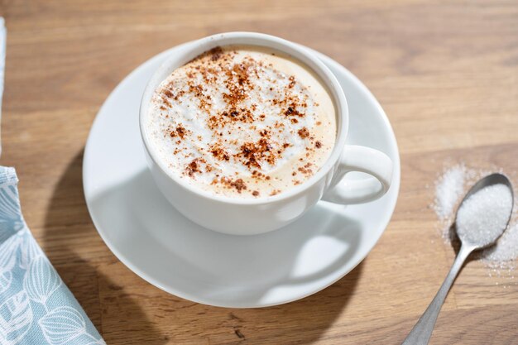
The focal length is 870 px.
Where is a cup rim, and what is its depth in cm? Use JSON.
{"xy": [261, 43], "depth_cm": 41.4}
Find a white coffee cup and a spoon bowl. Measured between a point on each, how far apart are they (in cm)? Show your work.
White coffee cup: pixel (294, 196), depth ~ 36.5 cm
Spoon bowl: pixel (487, 205), depth ~ 43.2 cm
Difference in the image plane ~ 9.9 cm
Depth difference = 43.2 - 36.5 = 6.7 cm
Straight-line distance = sqrt(difference in the image plane**2 + depth difference**2) = sqrt(9.9**2 + 6.7**2) = 12.0 cm
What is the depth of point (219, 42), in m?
0.412
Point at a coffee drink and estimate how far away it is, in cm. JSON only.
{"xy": [242, 122], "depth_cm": 38.9}
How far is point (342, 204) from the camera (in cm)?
40.1
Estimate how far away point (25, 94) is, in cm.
46.5
